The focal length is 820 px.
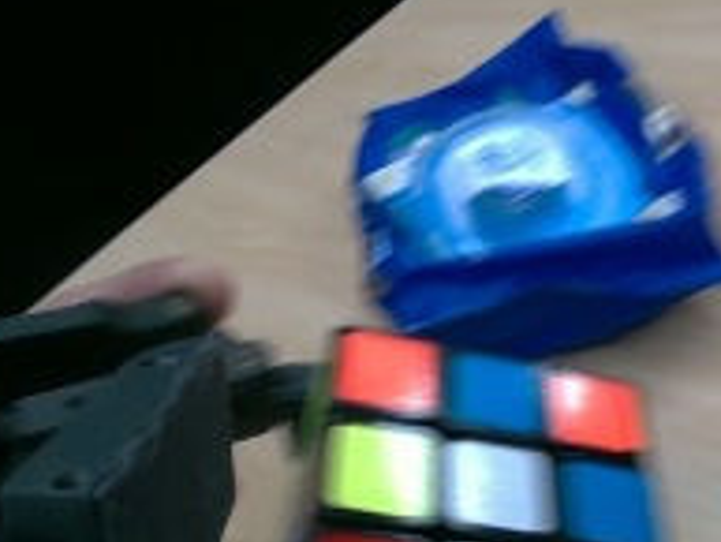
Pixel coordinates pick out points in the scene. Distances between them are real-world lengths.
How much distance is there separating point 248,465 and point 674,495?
0.162 meters

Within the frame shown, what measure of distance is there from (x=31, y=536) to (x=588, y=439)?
0.094m

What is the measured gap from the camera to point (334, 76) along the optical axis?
1.845 ft

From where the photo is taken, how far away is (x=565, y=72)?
381mm

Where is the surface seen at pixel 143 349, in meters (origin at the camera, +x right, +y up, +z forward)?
(-0.045, -0.017, 0.176)

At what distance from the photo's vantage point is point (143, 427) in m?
0.075

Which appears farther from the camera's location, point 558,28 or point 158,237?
point 158,237

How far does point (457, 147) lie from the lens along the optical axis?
35.1cm

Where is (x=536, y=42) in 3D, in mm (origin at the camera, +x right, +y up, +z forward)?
(84, 108, 391)

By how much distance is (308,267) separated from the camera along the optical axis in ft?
1.324

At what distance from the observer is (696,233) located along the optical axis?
0.817ft

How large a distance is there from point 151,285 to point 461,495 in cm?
9.2

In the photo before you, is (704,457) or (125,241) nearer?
(704,457)

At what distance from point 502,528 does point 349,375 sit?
35 millimetres

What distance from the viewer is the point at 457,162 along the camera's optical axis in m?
0.342

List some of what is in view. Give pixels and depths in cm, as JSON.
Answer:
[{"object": "blue pack", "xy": [536, 207], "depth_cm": 31.3}, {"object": "cube", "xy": [487, 521], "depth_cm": 12.0}]

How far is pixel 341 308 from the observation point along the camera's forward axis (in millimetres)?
366

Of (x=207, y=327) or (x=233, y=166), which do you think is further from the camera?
(x=233, y=166)
